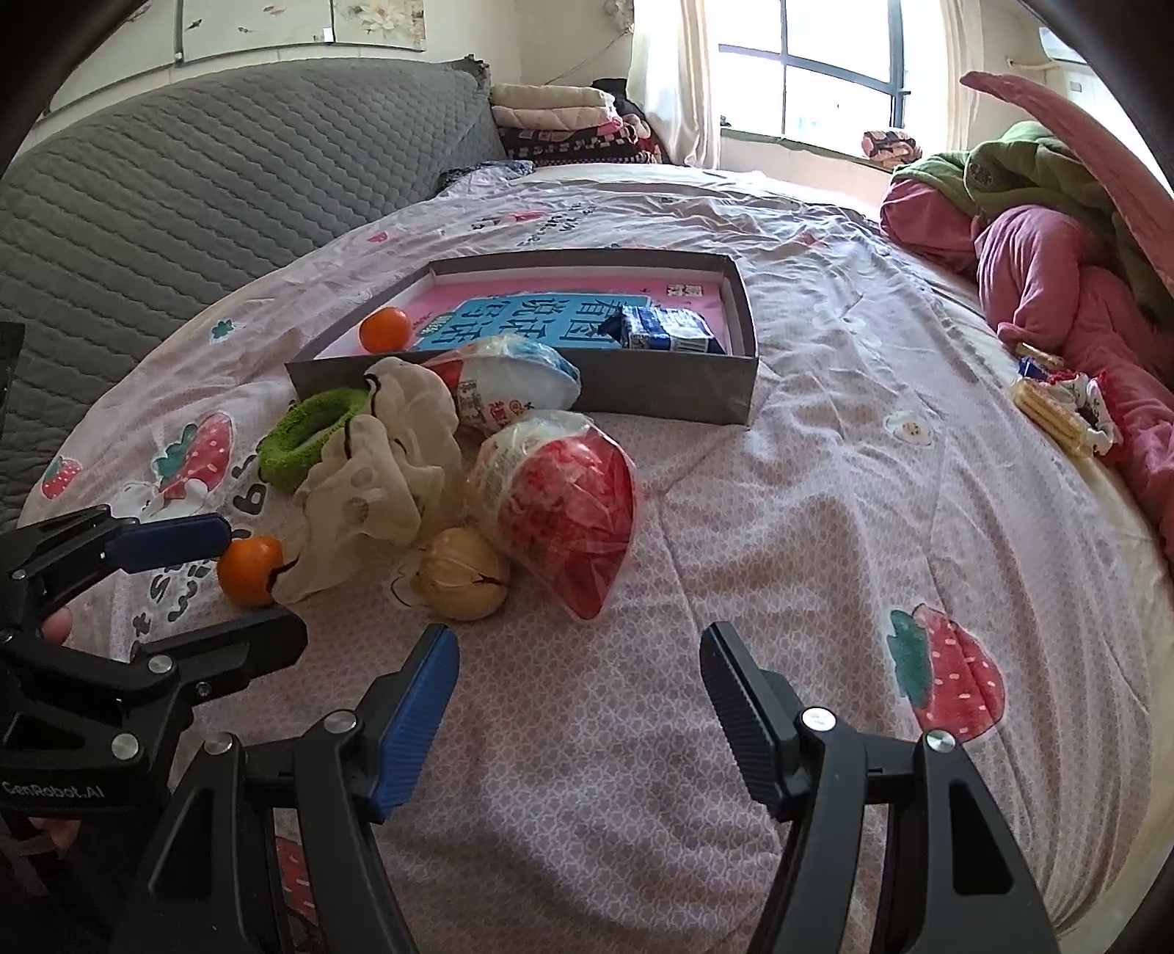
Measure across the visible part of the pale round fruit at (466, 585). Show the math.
Real size ≈ 3.3 cm
Opposite edges: (427, 544), (493, 613)
Apparent size = √((493 − 427)² + (613 − 544)²) = 95 px
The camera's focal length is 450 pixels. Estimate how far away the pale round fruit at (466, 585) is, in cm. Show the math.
Distance = focal length × real size / apparent size = 450 × 3.3 / 95 = 15.6 cm
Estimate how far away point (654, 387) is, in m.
0.21
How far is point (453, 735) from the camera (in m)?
0.12
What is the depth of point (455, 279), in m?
0.41
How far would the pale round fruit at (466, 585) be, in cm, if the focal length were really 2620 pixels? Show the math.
Distance = focal length × real size / apparent size = 2620 × 3.3 / 95 = 91.0 cm
